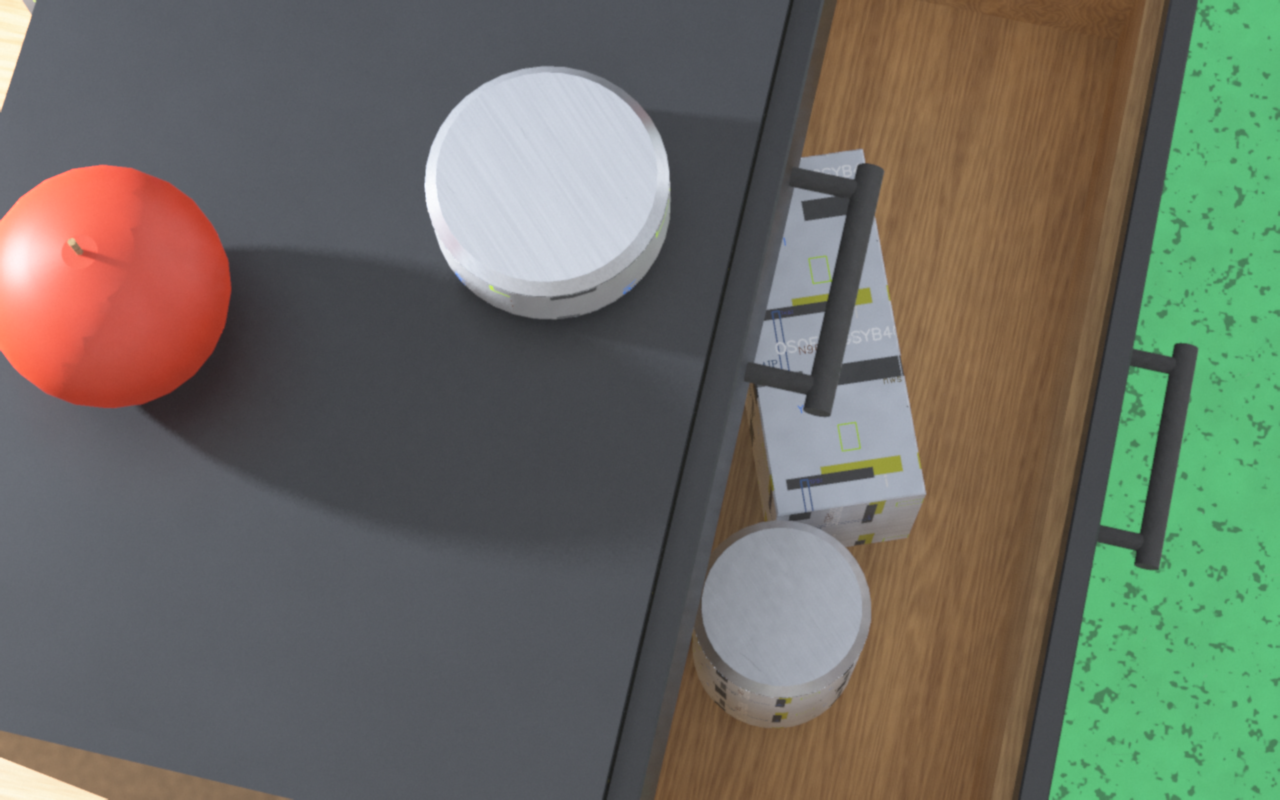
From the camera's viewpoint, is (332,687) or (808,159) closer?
(332,687)

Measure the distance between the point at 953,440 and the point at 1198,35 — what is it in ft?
3.505

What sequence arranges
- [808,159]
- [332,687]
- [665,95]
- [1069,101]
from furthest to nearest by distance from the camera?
[1069,101]
[808,159]
[665,95]
[332,687]

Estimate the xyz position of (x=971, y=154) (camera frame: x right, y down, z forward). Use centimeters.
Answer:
(16.0, -11.8, 113.3)

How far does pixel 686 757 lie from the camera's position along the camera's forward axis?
1062mm

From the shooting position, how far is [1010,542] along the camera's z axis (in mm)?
1084

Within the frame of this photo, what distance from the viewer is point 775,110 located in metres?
0.868

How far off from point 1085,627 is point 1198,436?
0.622 feet

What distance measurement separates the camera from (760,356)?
1.013 m

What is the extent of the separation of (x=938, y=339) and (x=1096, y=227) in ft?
0.334

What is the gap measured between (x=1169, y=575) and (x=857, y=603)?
3.360 ft

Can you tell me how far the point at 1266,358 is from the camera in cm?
197.5

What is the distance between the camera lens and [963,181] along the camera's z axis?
113.0cm

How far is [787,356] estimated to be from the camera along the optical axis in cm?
101.3

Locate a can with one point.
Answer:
(549, 192)

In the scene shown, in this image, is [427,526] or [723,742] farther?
[723,742]

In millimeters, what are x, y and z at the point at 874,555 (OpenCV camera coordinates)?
(108, 72, 1084)

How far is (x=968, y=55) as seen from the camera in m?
1.147
